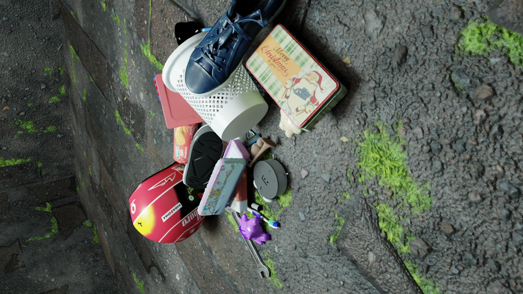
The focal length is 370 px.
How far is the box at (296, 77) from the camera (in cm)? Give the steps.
Edge pixels: (259, 45), (327, 112)
Real size ≈ 18.6 cm
Apparent size = √((327 - 259)² + (112 - 45)²) = 95 px
Depth = focal length × real size / apparent size = 370 × 18.6 / 95 = 72.4 cm
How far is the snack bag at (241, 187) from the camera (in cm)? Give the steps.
Edge pixels: (234, 139), (241, 213)
Real size ≈ 20.1 cm
Apparent size = √((241 - 234)² + (213 - 139)²) = 74 px
Depth = focal length × real size / apparent size = 370 × 20.1 / 74 = 100.5 cm
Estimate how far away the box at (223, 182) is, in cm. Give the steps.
Edge pixels: (240, 141), (204, 216)
Real size ≈ 21.2 cm
Apparent size = √((240 - 204)² + (216 - 141)²) = 83 px
Depth = focal length × real size / apparent size = 370 × 21.2 / 83 = 94.5 cm
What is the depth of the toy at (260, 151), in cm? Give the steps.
Edge pixels: (248, 165), (275, 143)
Real size ≈ 8.6 cm
Apparent size = √((275 - 248)² + (165 - 143)²) = 35 px
Depth = focal length × real size / apparent size = 370 × 8.6 / 35 = 90.9 cm
